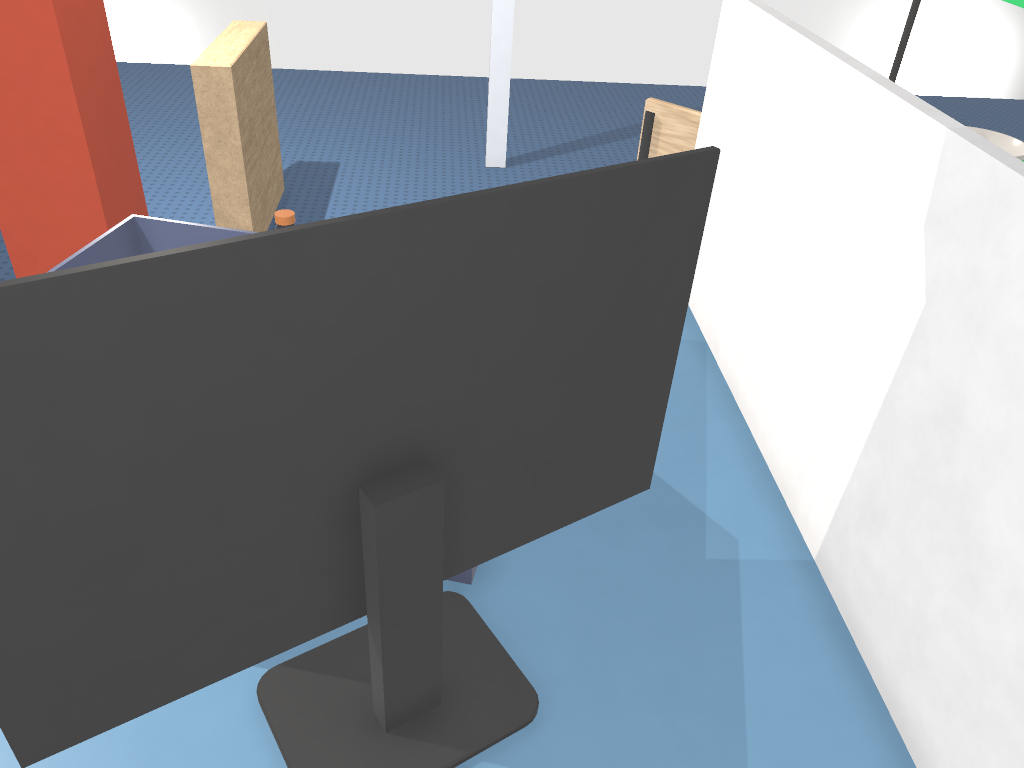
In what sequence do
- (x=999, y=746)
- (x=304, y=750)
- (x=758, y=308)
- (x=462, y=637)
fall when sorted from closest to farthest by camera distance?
(x=999, y=746) → (x=304, y=750) → (x=462, y=637) → (x=758, y=308)

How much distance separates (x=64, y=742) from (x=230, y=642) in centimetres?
11.9

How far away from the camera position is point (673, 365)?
2.344ft

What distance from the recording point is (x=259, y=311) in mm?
462

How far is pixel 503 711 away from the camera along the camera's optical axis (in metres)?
0.736

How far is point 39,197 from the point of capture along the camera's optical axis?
8.688 feet

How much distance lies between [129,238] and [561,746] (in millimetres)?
902

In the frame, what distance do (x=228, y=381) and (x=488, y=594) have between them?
464 mm

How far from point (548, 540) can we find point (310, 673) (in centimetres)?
29.8

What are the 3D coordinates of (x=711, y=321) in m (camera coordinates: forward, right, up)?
(1.279, 0.312, 0.098)

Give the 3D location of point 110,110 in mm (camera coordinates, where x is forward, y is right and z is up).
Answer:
(2742, -1348, 918)

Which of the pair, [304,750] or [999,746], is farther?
[304,750]

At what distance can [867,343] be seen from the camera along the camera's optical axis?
0.814 metres

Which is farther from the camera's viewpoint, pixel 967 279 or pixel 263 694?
pixel 263 694

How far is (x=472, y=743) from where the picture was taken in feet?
2.326

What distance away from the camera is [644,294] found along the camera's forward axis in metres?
0.643

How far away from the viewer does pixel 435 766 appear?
2.264 ft
